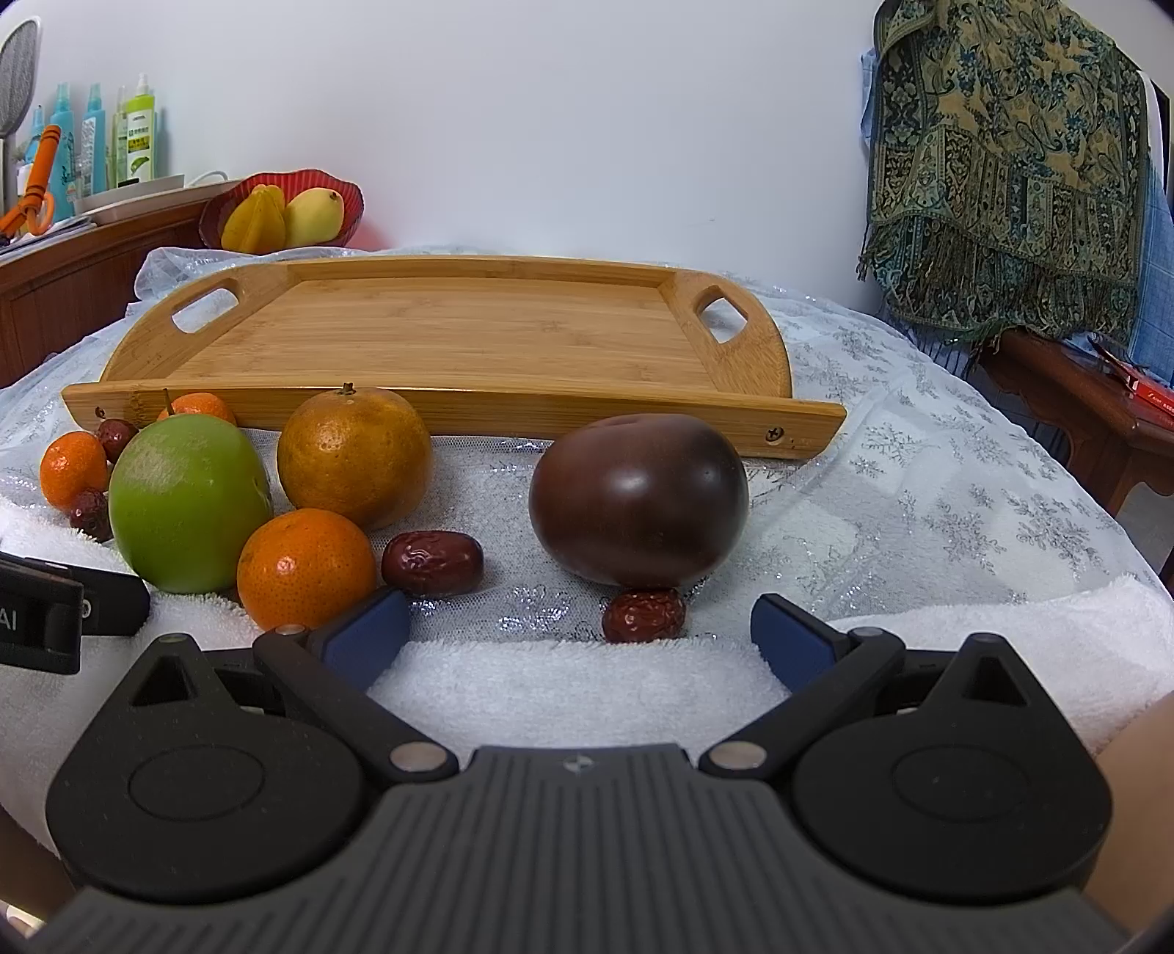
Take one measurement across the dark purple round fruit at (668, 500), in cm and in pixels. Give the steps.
Physical size ≈ 6.3 cm
Edge pixels: (528, 507), (748, 497)
Apparent size = √((748 − 528)² + (507 − 497)²) = 220 px
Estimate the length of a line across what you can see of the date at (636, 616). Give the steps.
Physical size ≈ 2.3 cm
Edge pixels: (603, 619), (685, 613)
Apparent size = √((685 − 603)² + (619 − 613)²) = 82 px
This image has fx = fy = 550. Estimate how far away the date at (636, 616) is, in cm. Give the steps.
Distance = focal length × physical size / apparent size = 550 × 2.3 / 82 = 15.4 cm
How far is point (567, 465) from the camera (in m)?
0.153
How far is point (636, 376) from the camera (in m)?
0.266
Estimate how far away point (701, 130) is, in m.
0.636
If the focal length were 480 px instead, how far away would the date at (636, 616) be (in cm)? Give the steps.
Distance = focal length × physical size / apparent size = 480 × 2.3 / 82 = 13.5 cm
